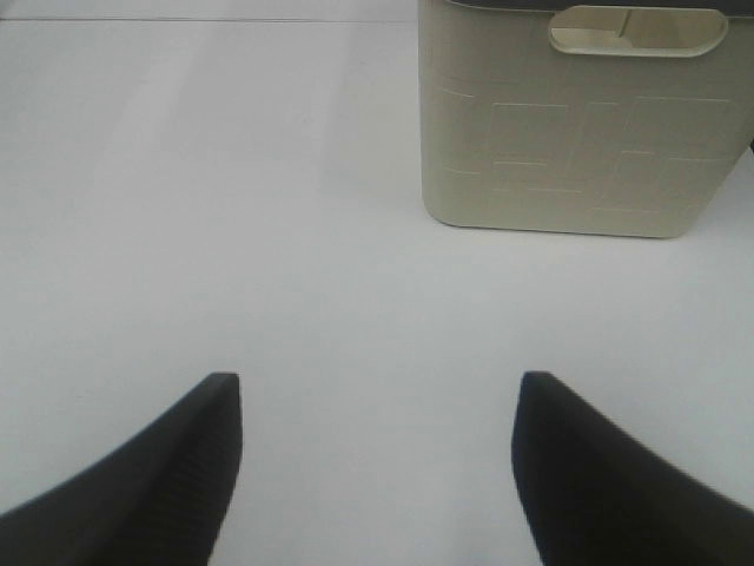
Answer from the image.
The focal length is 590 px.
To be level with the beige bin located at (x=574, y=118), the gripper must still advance two hundred seventy-six millimetres.
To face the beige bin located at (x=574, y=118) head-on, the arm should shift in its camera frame up.
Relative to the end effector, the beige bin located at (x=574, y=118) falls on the right.
